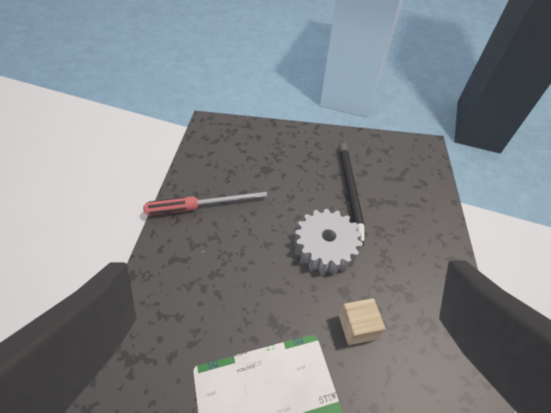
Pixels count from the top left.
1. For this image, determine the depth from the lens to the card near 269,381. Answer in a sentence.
It's roughly 229 millimetres from the lens.
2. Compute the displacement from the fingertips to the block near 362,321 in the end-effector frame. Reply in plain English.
To get to the block near 362,321: 52 millimetres right, 86 millimetres down and 99 millimetres forward.
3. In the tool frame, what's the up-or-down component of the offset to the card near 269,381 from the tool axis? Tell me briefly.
Looks like 119 millimetres down.
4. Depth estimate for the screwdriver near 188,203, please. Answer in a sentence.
I'd say 306 millimetres.
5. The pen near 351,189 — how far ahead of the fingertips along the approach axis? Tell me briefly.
Around 214 millimetres to go.
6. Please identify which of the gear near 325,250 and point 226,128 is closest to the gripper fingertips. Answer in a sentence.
The gear near 325,250, it's closer.
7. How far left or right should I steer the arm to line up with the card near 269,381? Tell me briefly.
Maybe 9 millimetres left.
